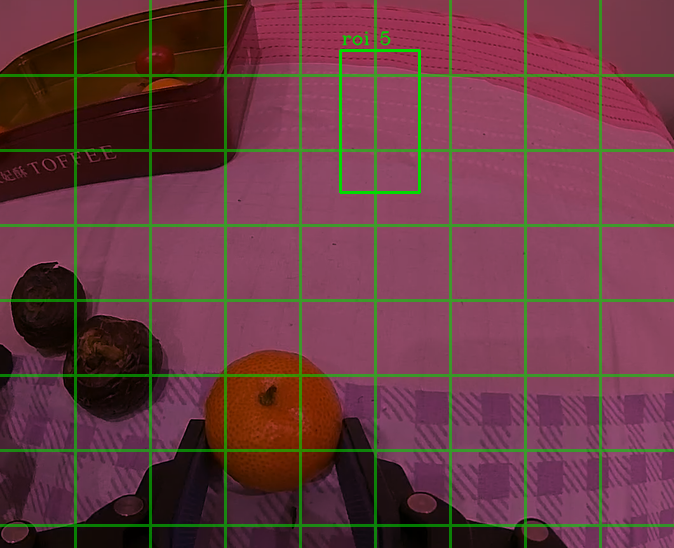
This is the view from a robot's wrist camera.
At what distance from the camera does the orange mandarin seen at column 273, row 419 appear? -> 9.4 centimetres.
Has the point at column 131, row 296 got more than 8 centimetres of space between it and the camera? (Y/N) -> Y.
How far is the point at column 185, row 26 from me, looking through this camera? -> 26.8 centimetres.
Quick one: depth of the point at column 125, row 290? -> 15.1 centimetres.
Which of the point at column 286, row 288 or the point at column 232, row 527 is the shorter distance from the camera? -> The point at column 232, row 527.
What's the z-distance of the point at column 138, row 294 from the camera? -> 15.0 centimetres.
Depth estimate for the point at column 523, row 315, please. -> 15.5 centimetres.
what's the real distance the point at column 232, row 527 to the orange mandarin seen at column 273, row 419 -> 4.7 centimetres.
